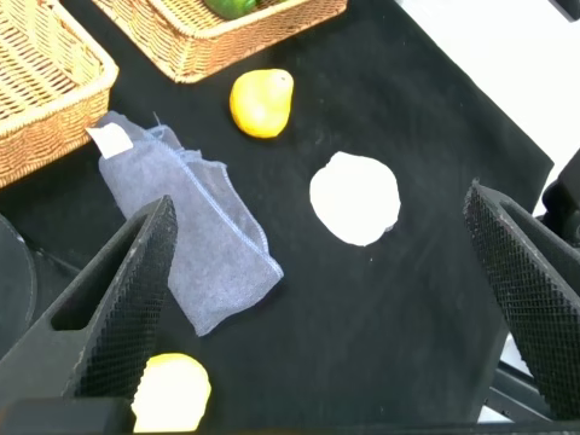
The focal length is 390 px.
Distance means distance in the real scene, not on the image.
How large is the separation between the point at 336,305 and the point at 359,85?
1.138 feet

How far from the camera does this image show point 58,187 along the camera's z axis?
1.050ft

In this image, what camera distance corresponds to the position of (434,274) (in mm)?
465

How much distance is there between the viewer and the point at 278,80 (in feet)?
1.341

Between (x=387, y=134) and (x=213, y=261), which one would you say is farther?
(x=387, y=134)

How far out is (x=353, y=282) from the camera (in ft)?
1.335

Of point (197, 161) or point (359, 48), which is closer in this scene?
point (197, 161)

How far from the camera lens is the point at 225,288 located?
317 millimetres

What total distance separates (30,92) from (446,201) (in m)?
0.495

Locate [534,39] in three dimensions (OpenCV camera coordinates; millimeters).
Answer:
(426, -311, 675)

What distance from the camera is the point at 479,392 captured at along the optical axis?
415 millimetres

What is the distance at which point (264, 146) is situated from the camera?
43.9 cm

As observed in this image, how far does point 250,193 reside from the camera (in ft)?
1.316

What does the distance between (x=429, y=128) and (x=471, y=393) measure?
1.235 ft

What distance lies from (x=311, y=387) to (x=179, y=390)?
0.128 metres

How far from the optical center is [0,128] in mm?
259

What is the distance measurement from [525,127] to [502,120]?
7.7 cm

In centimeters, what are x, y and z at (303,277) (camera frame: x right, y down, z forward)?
(1.4, 5.9, 38.4)

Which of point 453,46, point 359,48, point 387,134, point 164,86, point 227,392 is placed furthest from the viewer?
point 453,46

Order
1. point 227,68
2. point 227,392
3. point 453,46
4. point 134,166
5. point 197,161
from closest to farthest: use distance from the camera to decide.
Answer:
point 227,392 → point 134,166 → point 197,161 → point 227,68 → point 453,46

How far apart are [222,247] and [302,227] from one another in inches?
4.14

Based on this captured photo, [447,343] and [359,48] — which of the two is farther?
[359,48]

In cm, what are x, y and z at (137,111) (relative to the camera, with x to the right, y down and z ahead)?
(-15.3, -10.6, 38.8)
